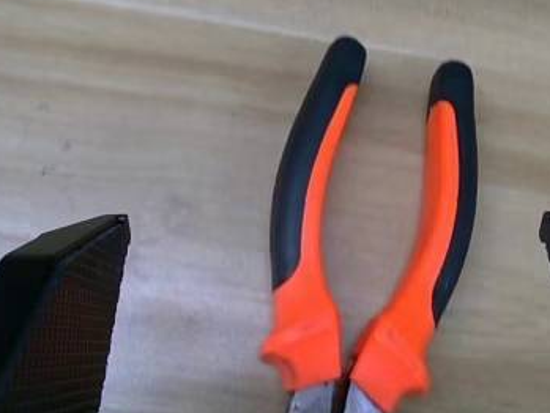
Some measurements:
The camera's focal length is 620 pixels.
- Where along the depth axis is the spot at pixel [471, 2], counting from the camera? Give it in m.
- 0.23 meters
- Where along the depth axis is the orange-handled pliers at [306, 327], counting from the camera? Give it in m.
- 0.16 meters
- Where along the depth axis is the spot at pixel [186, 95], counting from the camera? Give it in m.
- 0.20 meters
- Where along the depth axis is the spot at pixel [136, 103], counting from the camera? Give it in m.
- 0.20 meters
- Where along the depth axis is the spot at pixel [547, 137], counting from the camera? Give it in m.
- 0.21 meters
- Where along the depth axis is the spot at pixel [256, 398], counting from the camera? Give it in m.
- 0.17 meters
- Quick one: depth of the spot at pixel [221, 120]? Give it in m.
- 0.20 meters
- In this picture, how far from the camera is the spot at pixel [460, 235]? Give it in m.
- 0.18 meters
